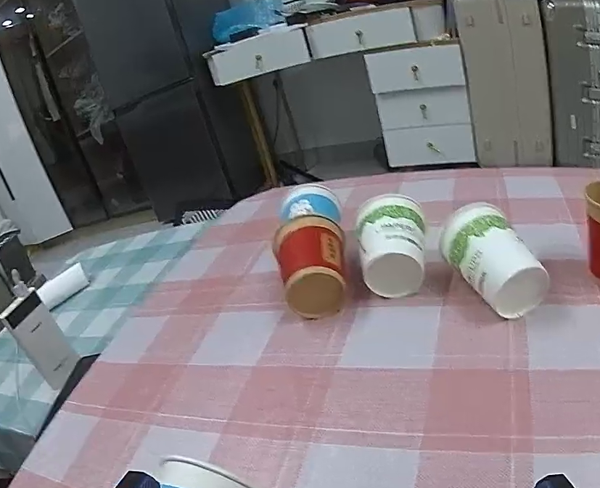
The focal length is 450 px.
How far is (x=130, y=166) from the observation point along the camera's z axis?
7.700ft

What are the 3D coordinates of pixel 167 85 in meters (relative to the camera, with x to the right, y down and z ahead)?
(-0.595, -0.740, 1.877)

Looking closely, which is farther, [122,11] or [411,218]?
[122,11]

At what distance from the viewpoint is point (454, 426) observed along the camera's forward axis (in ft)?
0.854

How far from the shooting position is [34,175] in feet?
8.189

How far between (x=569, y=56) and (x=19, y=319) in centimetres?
173.0

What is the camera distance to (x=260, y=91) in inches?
89.65

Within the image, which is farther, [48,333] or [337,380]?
[48,333]

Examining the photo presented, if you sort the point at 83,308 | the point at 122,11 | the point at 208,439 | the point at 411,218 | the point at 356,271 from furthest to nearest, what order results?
the point at 122,11 → the point at 83,308 → the point at 356,271 → the point at 411,218 → the point at 208,439

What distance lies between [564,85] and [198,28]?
1506 millimetres

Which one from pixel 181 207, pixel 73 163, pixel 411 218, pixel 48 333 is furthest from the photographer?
pixel 73 163

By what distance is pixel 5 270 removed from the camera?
1386 mm

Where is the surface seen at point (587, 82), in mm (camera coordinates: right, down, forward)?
(989, -655, 1303)

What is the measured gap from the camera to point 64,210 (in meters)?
2.653

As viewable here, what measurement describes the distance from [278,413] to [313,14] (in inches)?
67.43

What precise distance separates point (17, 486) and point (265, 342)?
0.290 meters

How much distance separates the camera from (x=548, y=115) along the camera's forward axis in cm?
144.9

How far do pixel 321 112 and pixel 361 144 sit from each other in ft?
0.873

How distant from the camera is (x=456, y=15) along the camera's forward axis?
1.395 meters

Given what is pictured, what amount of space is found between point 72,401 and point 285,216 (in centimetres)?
31.1

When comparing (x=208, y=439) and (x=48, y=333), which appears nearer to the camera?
(x=208, y=439)

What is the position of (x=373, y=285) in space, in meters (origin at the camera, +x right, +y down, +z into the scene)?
(0.066, 0.037, 0.398)

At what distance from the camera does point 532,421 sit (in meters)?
0.243
